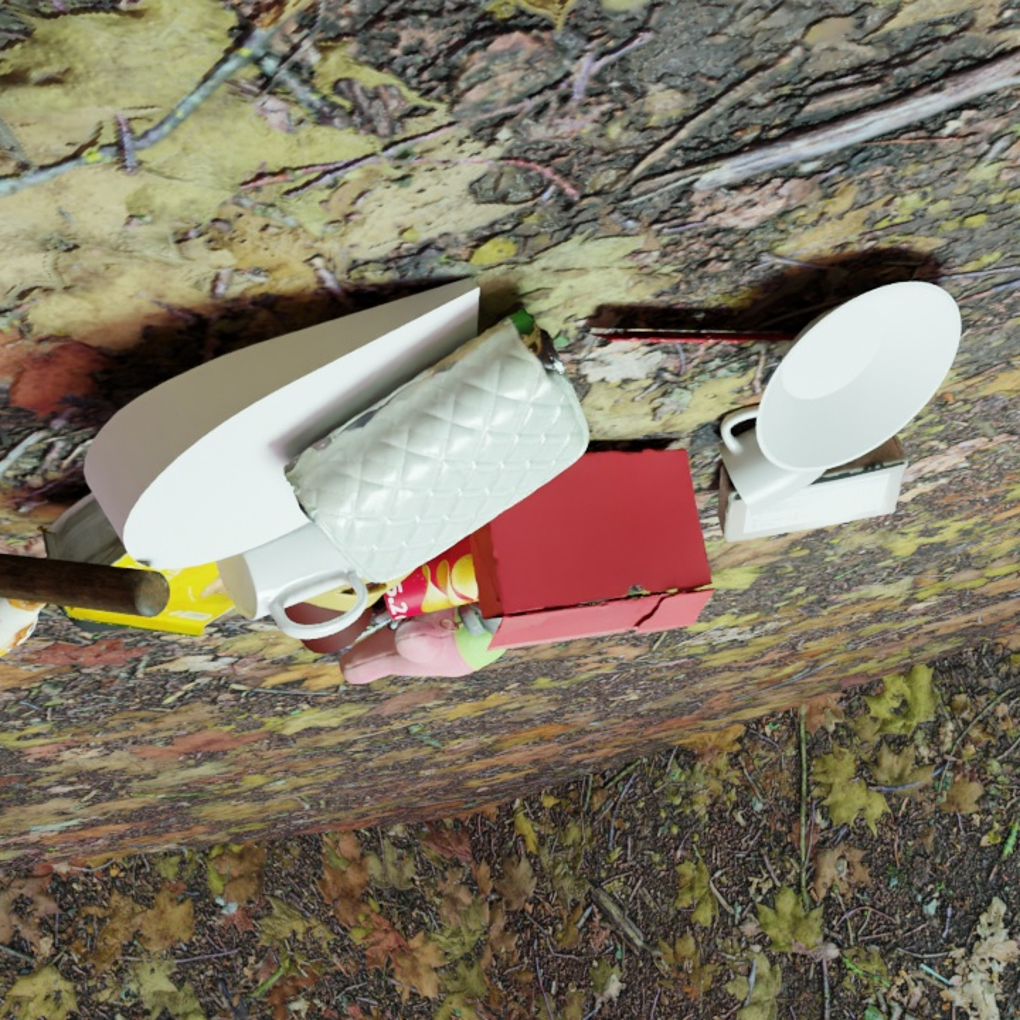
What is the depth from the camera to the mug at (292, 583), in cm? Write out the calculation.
Edges: (239, 611), (350, 563)
Real span parallel to the image plane ≈ 8.9 cm
Span in the image = √((350 - 239)² + (611 - 563)²) = 121 px
Focal length ≈ 1300 px
Distance = focal length × real span / span in the image = 1300 × 8.9 / 121 = 95.6 cm
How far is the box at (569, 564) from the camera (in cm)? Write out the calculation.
Edges: (455, 547), (706, 549)
Real span parallel to the image plane ≈ 23.1 cm
Span in the image = √((706 - 455)² + (549 - 547)²) = 251 px
Distance = focal length × real span / span in the image = 1300 × 23.1 / 251 = 119.6 cm
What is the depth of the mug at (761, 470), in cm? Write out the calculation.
Edges: (725, 414), (797, 490)
Real span parallel to the image plane ≈ 9.3 cm
Span in the image = √((797 - 725)² + (490 - 414)²) = 105 px
Distance = focal length × real span / span in the image = 1300 × 9.3 / 105 = 115.1 cm
